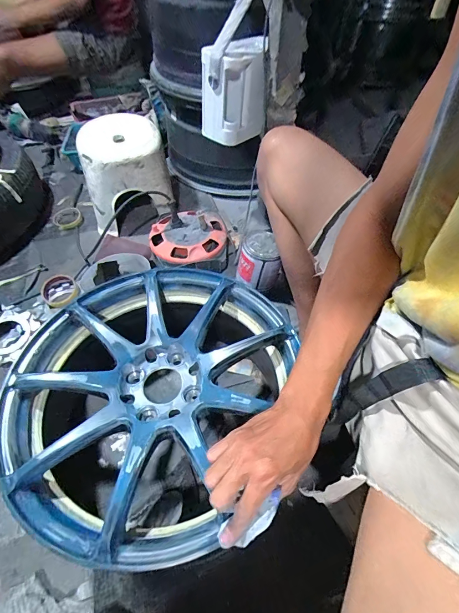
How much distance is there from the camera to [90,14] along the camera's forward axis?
96.8cm

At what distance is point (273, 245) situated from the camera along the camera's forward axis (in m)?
0.76

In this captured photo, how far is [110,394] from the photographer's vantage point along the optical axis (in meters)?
0.46

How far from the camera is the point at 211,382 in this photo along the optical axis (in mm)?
472

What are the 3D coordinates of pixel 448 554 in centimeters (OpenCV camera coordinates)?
(15.2, 17.2, 22.3)

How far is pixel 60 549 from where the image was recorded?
1.117 ft

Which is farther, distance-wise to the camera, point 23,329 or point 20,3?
point 20,3

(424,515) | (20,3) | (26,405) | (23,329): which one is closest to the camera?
(424,515)

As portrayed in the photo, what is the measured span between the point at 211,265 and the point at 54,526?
23.43 inches

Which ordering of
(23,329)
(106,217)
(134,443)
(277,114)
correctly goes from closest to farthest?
1. (134,443)
2. (277,114)
3. (23,329)
4. (106,217)

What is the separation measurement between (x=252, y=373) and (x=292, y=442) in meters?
0.36

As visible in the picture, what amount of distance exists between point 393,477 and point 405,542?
62mm

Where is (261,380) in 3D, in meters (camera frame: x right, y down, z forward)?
(0.068, 0.157, 0.680)

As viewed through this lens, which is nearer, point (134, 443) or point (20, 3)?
point (134, 443)

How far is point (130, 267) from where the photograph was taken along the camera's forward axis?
0.79 metres

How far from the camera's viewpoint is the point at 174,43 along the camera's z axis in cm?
73.2

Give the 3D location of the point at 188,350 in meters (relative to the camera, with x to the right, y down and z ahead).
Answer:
(-0.067, 0.071, 0.521)

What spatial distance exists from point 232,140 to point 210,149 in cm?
35.3

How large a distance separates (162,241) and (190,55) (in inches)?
17.39

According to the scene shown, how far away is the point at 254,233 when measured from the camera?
2.647ft

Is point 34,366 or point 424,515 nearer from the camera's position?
point 424,515

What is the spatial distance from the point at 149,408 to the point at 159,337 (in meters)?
0.11

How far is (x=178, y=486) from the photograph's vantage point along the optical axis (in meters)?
0.55
